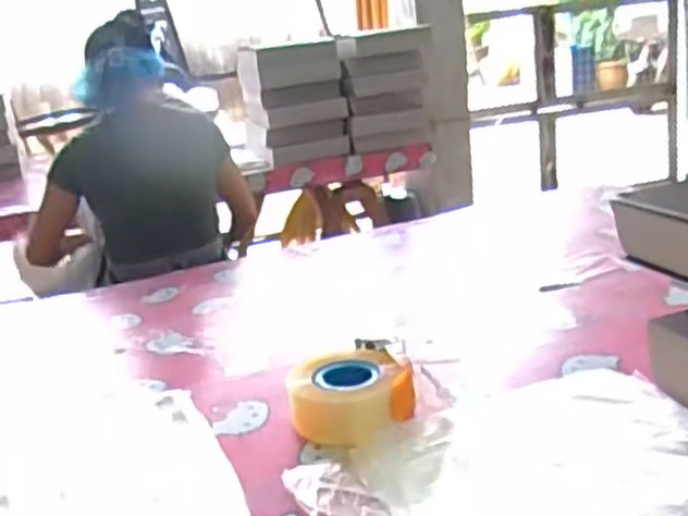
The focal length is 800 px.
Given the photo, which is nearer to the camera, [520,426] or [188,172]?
[520,426]

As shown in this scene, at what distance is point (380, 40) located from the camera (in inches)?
94.24

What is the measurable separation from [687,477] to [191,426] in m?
0.472

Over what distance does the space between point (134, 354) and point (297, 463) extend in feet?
1.370

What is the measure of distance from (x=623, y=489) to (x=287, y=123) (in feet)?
6.225

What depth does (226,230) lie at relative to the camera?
76.74 inches

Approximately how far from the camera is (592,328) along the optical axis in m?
1.051

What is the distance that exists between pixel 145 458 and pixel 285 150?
1780mm

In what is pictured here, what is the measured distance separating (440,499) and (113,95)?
56.16 inches

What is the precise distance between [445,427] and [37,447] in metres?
0.411

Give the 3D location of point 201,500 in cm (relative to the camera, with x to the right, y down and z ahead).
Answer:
(-12.5, 21.3, 70.2)

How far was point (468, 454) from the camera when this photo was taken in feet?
2.493

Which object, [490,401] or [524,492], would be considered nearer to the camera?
[524,492]

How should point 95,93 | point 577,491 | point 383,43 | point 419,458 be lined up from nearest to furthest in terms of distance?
point 577,491, point 419,458, point 95,93, point 383,43

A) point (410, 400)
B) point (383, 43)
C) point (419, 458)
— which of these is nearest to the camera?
point (419, 458)

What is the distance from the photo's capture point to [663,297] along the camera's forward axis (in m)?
1.102

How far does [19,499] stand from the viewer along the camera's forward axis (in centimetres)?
71.1

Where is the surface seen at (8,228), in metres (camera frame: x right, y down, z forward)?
(-0.984, -0.088, 2.319)

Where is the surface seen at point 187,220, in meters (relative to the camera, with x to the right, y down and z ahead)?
(-0.372, -0.089, 1.896)

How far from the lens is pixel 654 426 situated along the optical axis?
0.803m

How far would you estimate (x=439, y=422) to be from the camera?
83.1 cm

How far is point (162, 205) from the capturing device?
1.876 m
